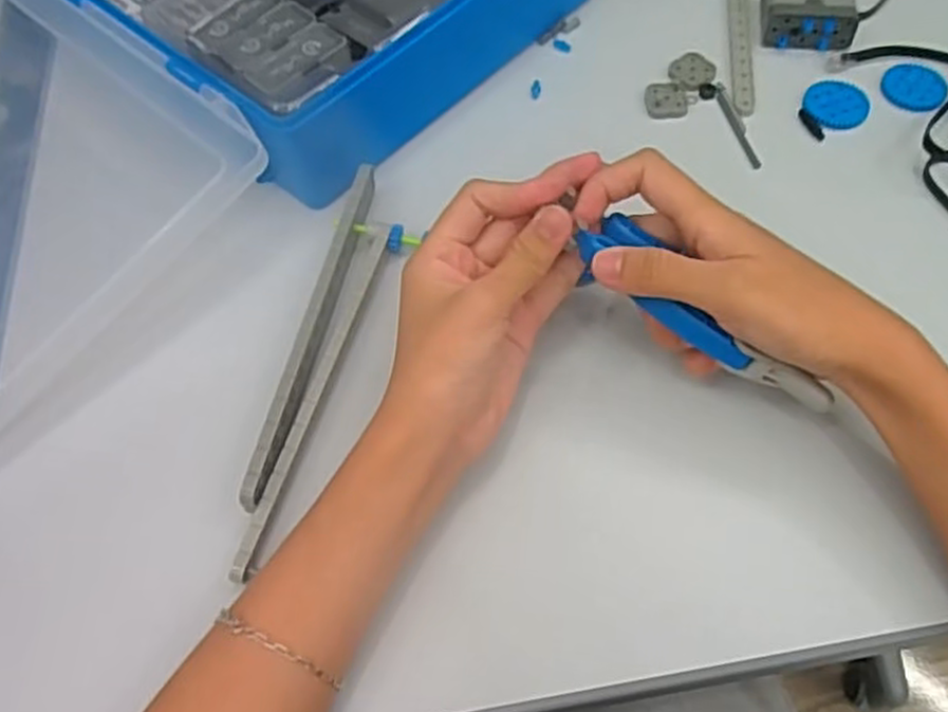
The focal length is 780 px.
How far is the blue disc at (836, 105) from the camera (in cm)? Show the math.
Endpoints: (801, 105), (870, 105)
True size ~ 4.2 cm
Size in the image = 870 - 801 = 69 px
Distance = focal length * true size / size in the image = 780 * 4.2 / 69 = 47.5 cm
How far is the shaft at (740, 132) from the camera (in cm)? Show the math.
Endpoints: (715, 86), (760, 168)
True size ~ 5.7 cm
Size in the image = sqrt((760 - 715)**2 + (168 - 86)**2) = 94 px
Distance = focal length * true size / size in the image = 780 * 5.7 / 94 = 47.3 cm
